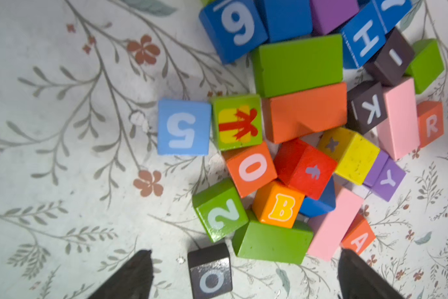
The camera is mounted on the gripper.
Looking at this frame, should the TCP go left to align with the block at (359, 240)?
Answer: no
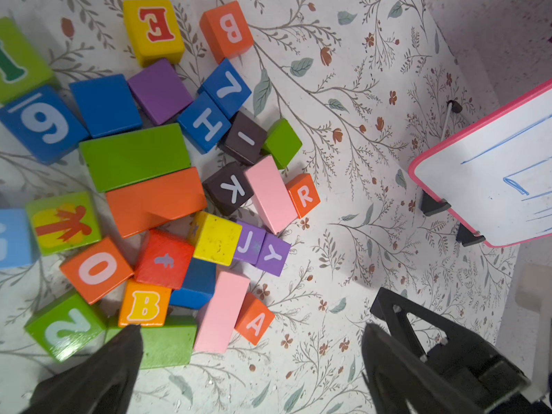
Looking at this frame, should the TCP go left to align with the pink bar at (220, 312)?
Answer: yes
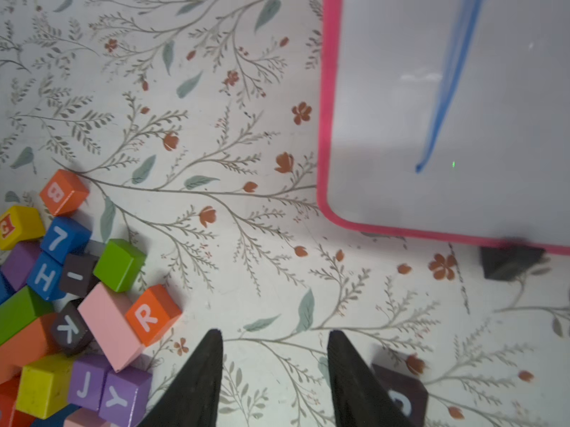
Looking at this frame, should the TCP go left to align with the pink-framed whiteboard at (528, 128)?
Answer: no
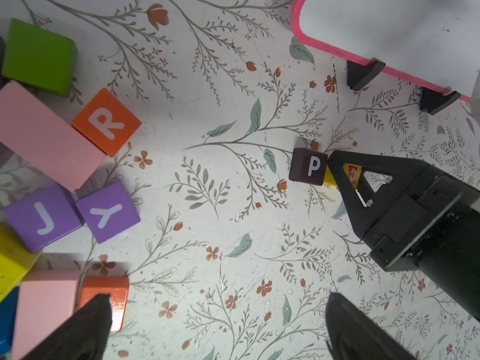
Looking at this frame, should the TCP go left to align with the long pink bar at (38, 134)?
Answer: yes
